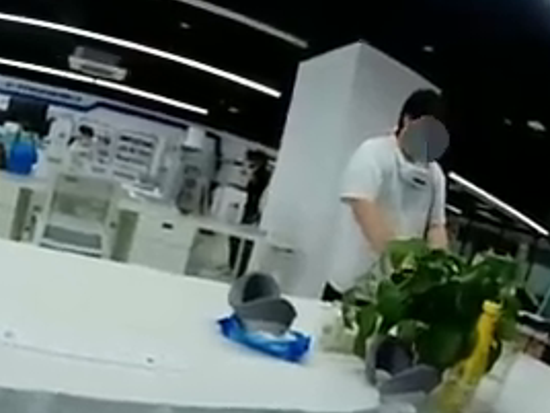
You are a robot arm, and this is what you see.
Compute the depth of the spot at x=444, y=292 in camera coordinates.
Somewhere near 73.7 centimeters.
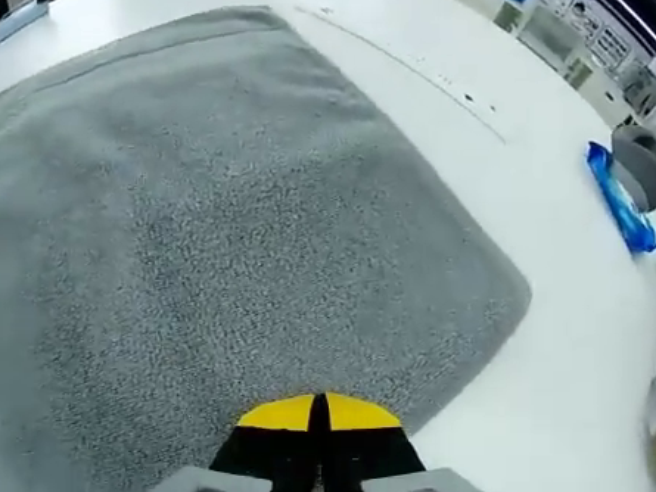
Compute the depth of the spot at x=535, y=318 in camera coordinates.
Somewhere near 16.6 centimeters.
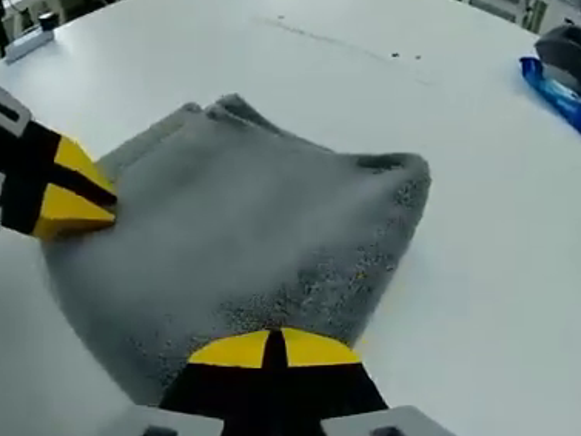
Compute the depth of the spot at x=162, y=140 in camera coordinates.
Somewhere near 20.8 centimeters.
